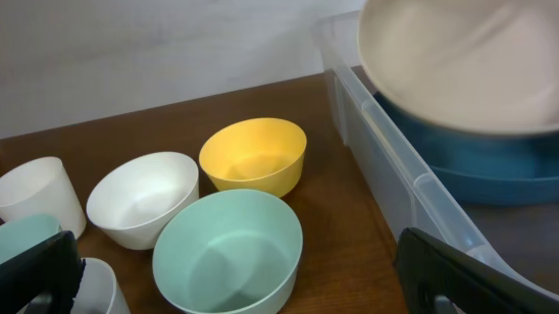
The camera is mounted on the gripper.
Question: Looking at the gripper, is the container seen at [253, 154] off to its left or its right?
Answer: right

Question: Do we move right or left to line up with the round white cup seen at [23, 200]?
Answer: left

Question: How far forward along the tool axis does the container seen at [253, 154] sit relative to the gripper's fingertips?
Answer: 29.8cm

Question: In the direction the gripper is pointing, how far off is the round white cup seen at [23, 200]?
Answer: 17.5cm

